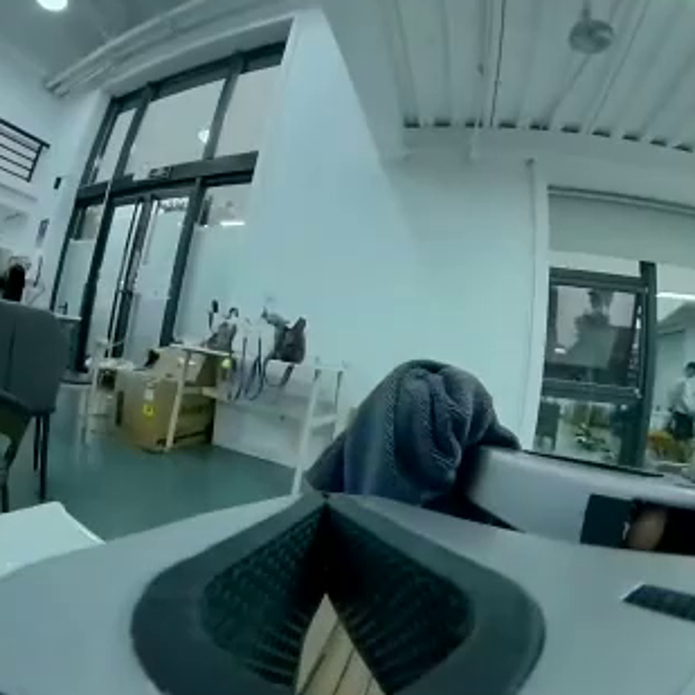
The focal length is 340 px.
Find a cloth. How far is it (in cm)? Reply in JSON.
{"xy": [423, 423], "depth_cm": 12.6}
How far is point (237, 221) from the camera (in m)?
3.412
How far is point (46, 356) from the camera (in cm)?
110.2
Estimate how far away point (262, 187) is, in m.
2.981
